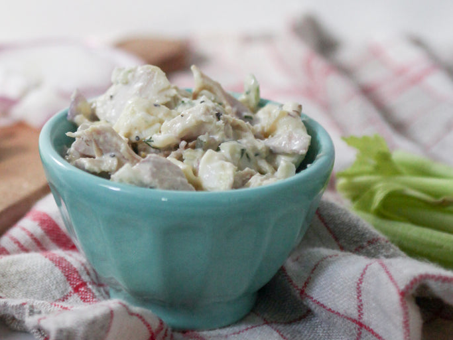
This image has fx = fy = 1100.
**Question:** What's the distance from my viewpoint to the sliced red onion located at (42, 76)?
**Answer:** about 50.1 centimetres

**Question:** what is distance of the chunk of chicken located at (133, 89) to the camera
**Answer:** about 32.7 centimetres

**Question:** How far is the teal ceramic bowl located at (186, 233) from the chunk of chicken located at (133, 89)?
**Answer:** about 5.3 centimetres

